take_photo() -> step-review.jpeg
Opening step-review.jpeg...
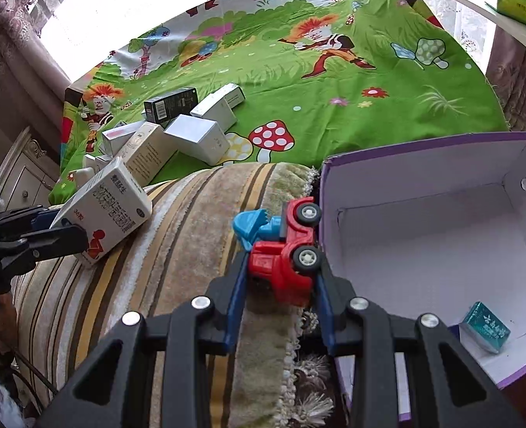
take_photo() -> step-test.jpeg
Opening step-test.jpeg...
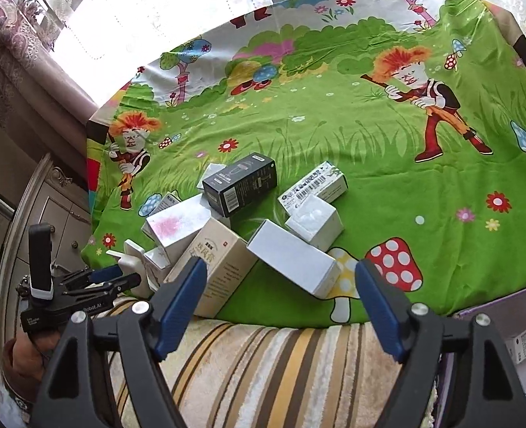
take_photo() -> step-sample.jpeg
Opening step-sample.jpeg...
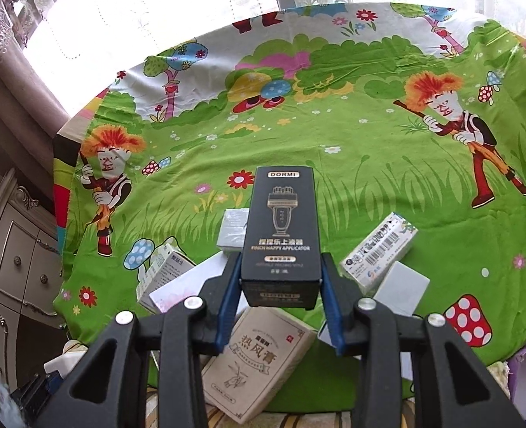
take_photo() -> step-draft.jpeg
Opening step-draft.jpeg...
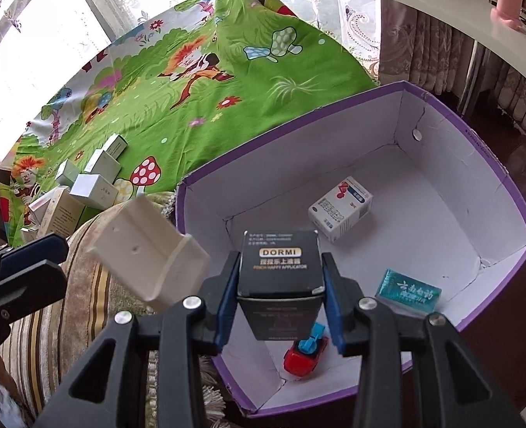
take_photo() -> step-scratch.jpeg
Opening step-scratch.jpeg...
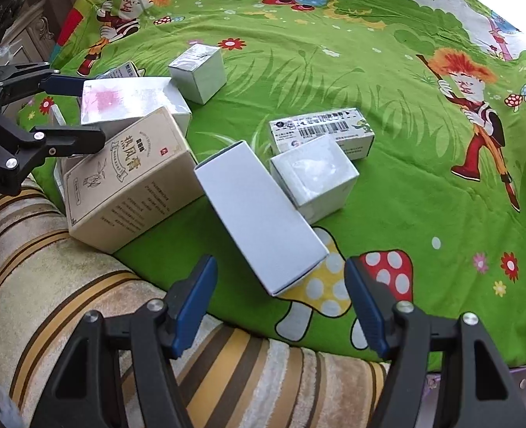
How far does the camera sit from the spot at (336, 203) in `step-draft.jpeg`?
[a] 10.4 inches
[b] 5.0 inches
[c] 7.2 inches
[a]
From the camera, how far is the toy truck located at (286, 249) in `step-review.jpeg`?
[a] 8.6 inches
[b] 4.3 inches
[b]
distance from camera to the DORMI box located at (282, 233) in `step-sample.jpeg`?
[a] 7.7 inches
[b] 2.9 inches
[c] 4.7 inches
[c]
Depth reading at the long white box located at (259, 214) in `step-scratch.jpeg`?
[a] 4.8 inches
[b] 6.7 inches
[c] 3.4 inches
[a]
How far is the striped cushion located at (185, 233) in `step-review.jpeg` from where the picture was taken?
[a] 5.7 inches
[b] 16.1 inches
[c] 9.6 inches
[a]
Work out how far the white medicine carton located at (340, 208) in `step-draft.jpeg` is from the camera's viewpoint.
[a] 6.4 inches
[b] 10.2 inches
[b]
